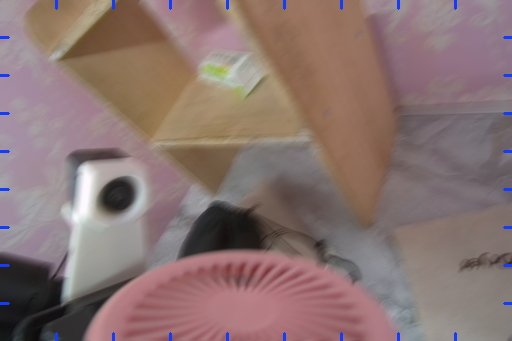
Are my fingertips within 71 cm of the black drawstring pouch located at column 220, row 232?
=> yes
